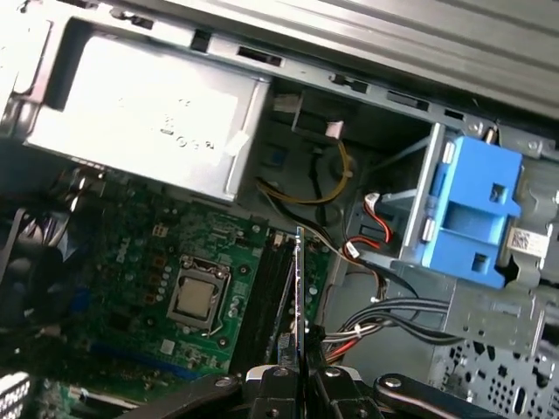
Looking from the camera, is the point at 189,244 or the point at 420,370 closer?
the point at 189,244

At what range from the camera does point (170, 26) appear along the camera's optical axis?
0.661 ft

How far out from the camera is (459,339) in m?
0.243

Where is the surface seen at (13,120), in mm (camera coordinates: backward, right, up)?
(-201, -156, 55)

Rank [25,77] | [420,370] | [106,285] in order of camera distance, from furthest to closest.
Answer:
[420,370] > [106,285] > [25,77]

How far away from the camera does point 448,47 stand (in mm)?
203

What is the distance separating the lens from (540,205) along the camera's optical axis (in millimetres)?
209

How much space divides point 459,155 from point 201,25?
6.69 inches

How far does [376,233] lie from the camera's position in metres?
0.358

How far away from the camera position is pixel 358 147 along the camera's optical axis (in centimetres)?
36.0

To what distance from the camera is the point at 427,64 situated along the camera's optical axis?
0.202m

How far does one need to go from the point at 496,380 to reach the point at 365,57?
28.4 centimetres

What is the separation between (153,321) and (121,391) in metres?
0.075

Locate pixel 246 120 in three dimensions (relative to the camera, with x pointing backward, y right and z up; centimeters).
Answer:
(-21.1, -1.9, 5.7)

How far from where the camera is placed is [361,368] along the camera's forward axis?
14.67 inches

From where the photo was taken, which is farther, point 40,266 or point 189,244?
point 189,244

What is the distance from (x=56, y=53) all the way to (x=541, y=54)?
0.942ft

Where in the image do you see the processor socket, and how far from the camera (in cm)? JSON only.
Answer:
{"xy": [196, 299], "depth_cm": 34.0}
